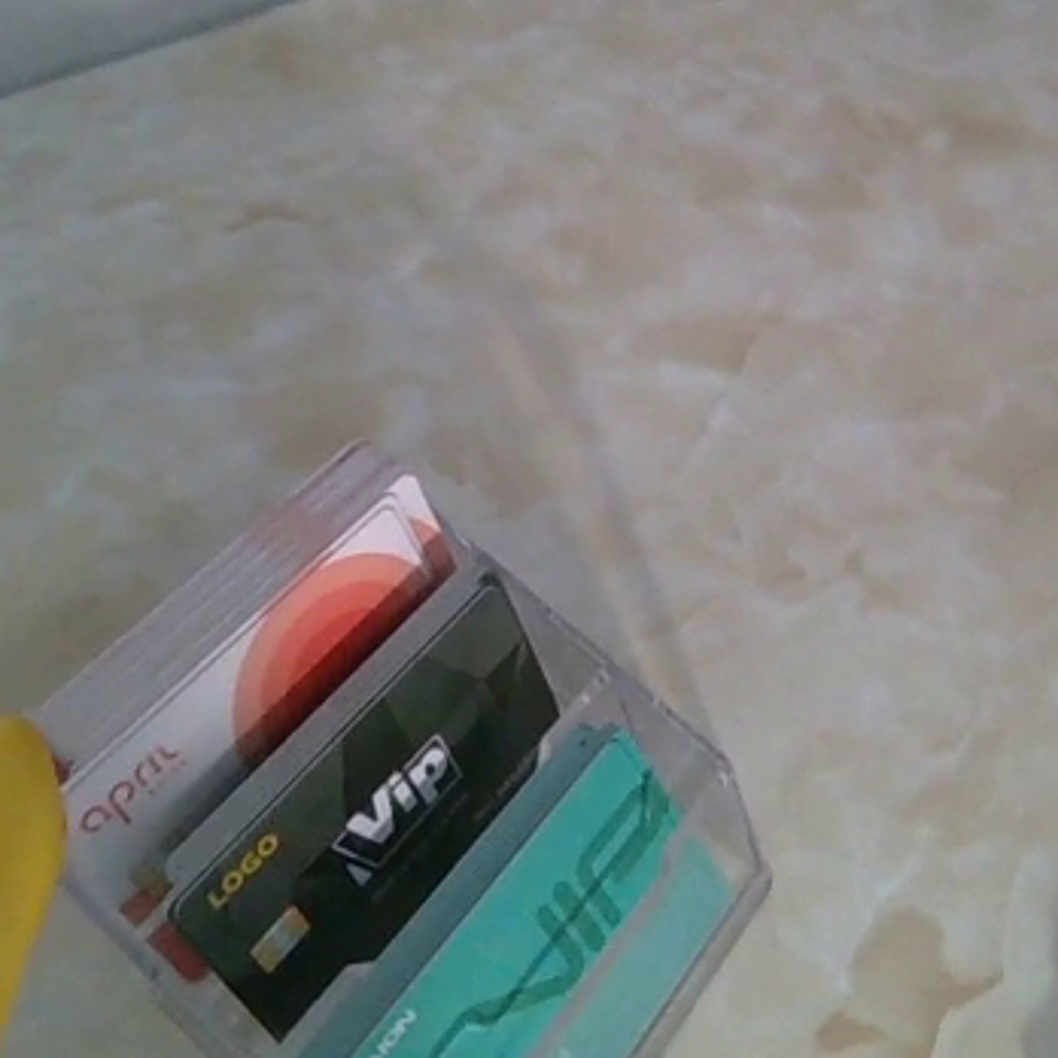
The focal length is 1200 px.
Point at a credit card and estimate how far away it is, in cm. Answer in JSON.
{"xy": [329, 846], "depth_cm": 23.2}
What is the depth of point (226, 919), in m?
0.22
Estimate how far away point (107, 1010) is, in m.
0.26
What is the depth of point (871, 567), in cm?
34.2
